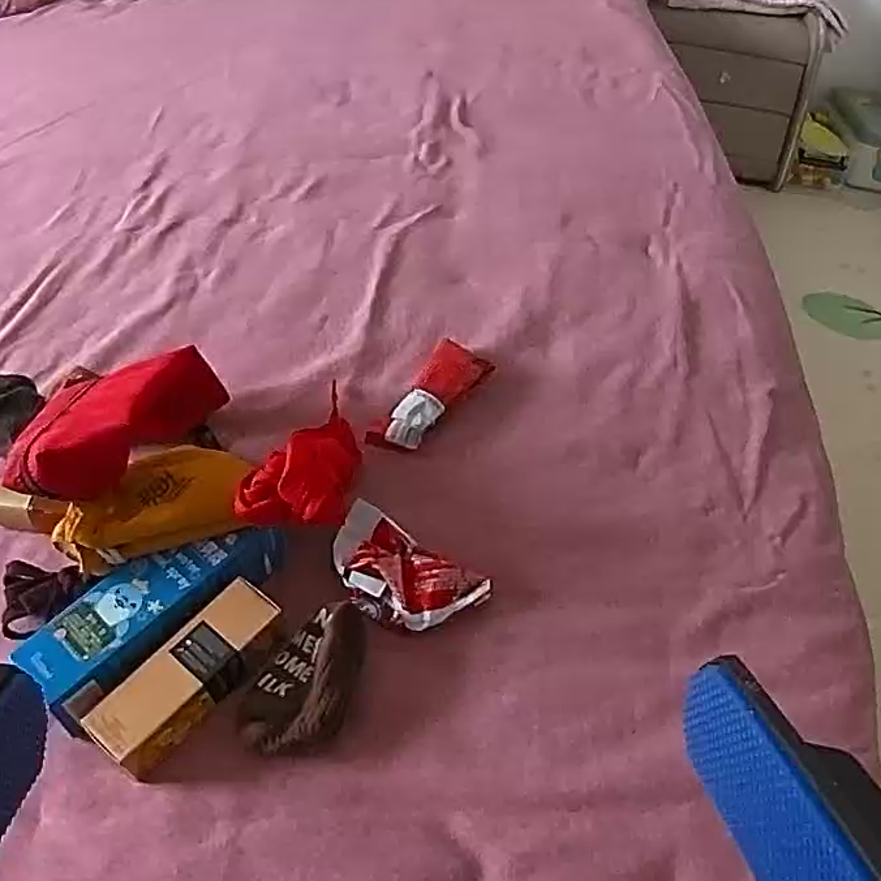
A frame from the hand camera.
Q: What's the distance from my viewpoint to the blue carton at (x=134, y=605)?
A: 0.432 m
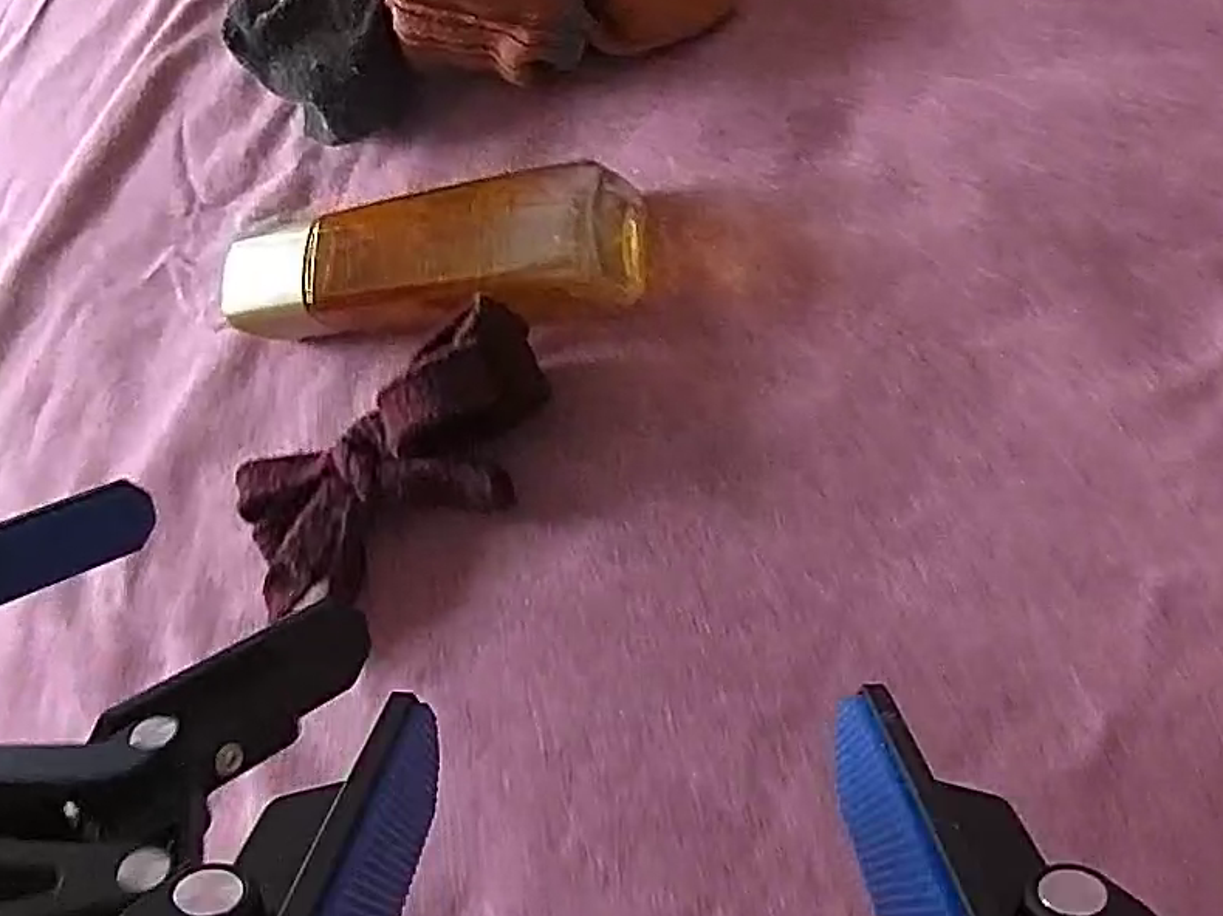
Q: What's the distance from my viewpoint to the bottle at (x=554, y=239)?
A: 0.201 m
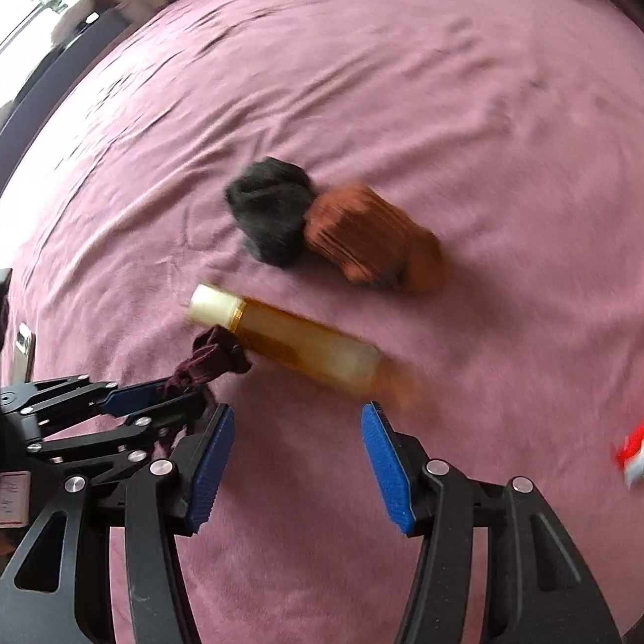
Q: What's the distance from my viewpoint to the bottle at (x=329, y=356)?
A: 0.156 m
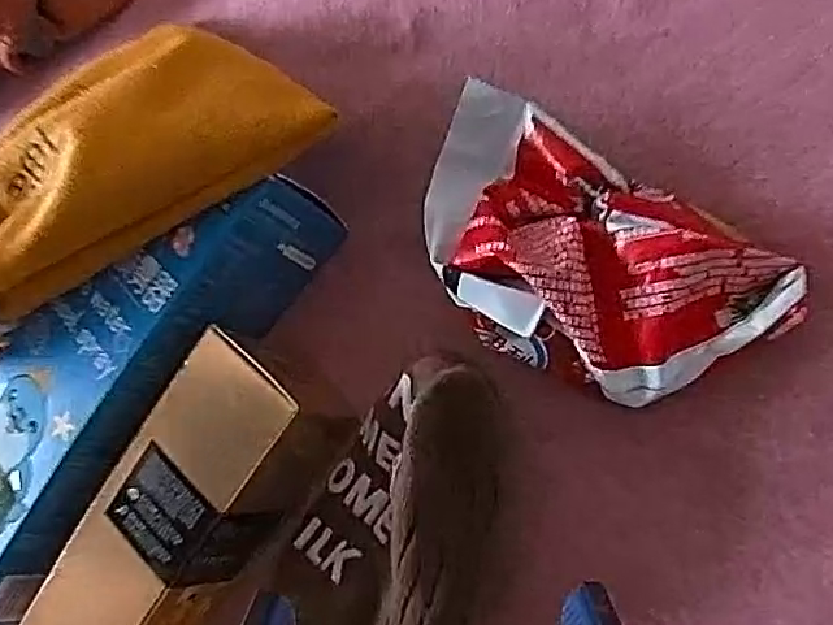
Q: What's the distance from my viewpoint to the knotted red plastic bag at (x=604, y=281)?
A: 0.179 m
